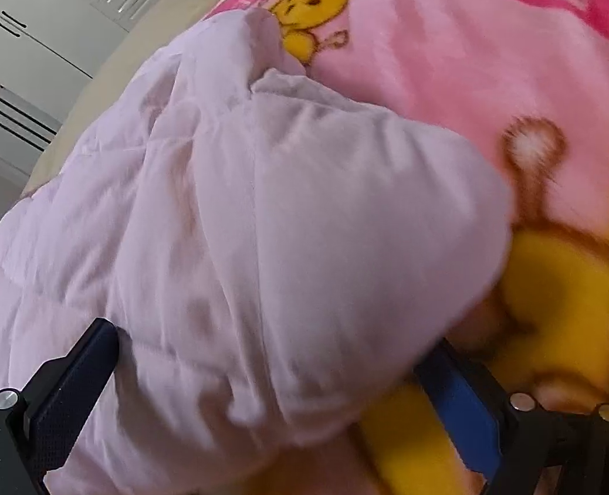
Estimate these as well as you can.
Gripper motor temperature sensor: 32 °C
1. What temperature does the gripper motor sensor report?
32 °C
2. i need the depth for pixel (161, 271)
9.7 cm
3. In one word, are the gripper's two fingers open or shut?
Open
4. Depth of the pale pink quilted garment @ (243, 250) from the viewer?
8.5 cm
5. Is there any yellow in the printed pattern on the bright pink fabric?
Yes, there is
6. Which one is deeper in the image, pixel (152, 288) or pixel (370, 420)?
Pixel (370, 420)
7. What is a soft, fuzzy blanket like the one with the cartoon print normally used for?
Keeping warm
